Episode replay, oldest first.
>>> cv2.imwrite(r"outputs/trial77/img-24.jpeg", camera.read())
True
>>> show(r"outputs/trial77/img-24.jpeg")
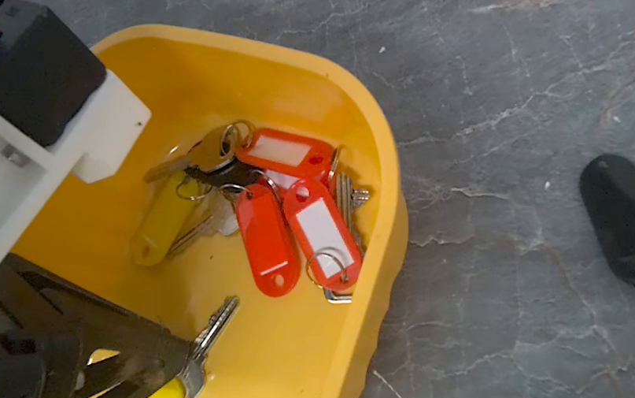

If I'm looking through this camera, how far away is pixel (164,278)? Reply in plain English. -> Roughly 268 millimetres from the viewpoint.
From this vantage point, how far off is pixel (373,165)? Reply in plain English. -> Its depth is about 231 millimetres.
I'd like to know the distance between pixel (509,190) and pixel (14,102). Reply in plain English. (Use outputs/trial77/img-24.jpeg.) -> Close to 175 millimetres.
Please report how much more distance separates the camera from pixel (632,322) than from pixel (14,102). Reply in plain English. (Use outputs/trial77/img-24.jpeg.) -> 28 millimetres more distance.
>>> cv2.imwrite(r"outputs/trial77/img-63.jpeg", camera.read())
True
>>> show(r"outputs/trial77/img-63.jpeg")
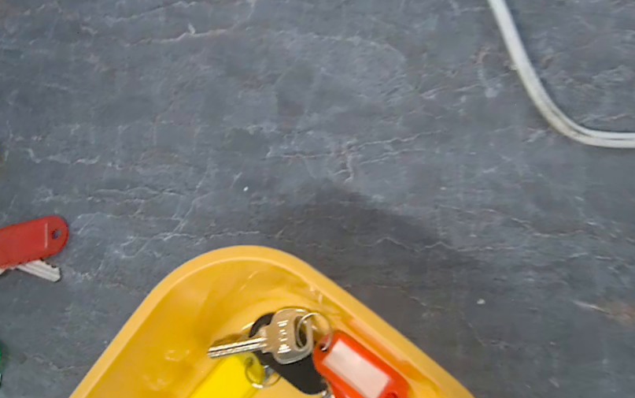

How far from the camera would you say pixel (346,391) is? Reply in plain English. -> The depth is 238 millimetres.
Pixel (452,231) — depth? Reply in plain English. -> 267 millimetres.
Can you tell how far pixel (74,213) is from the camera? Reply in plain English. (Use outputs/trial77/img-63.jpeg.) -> 315 millimetres from the camera.
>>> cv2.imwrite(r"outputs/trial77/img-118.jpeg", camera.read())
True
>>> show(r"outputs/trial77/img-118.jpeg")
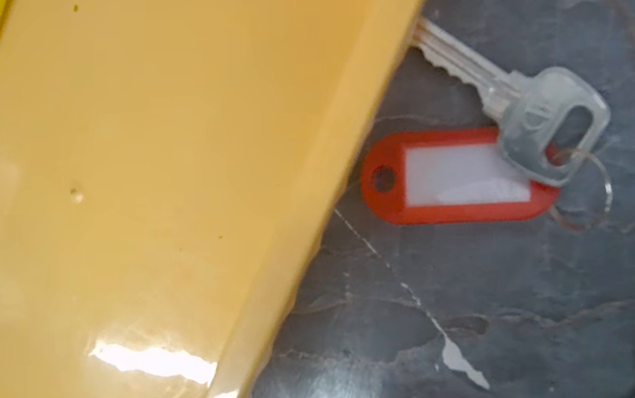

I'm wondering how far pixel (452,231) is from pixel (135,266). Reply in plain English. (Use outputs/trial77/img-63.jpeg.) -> Somewhere around 172 millimetres.
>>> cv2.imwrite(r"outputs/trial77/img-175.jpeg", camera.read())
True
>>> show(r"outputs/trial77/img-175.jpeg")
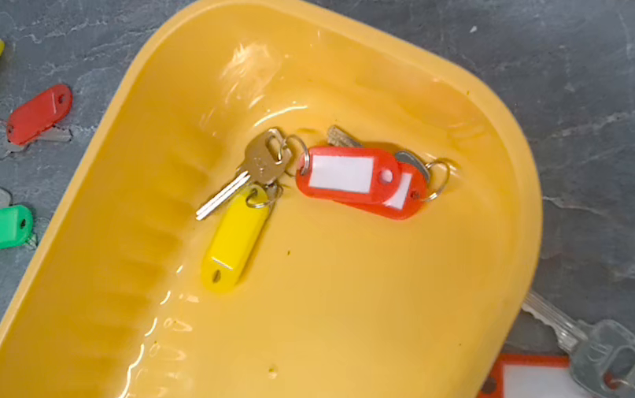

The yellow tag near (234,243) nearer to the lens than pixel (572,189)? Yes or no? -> No
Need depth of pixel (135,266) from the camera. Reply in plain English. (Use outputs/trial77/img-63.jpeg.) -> Around 297 millimetres.
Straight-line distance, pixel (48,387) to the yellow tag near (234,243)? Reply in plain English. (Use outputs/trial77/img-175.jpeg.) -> 98 millimetres or so.
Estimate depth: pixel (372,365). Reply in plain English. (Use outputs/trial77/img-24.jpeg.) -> 218 millimetres or so.
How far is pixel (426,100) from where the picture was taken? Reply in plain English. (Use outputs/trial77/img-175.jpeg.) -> Around 178 millimetres.
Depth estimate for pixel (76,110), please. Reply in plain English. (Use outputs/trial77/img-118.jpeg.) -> Around 159 millimetres.
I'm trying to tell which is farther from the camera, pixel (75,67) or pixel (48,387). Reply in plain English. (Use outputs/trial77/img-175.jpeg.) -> Pixel (75,67) is the more distant one.
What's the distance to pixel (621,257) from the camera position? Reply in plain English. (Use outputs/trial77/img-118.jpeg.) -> I'd say 123 millimetres.
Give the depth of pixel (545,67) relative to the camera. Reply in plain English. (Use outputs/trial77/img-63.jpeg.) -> It's 283 millimetres away.
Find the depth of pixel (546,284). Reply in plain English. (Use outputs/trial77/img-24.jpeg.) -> 199 millimetres from the camera.
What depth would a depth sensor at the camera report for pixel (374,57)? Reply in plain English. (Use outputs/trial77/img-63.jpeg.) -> 307 millimetres from the camera.
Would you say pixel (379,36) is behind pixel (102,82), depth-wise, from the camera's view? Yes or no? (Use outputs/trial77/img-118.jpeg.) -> No
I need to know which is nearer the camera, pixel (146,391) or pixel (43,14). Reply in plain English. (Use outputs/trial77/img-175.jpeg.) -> That's pixel (146,391).
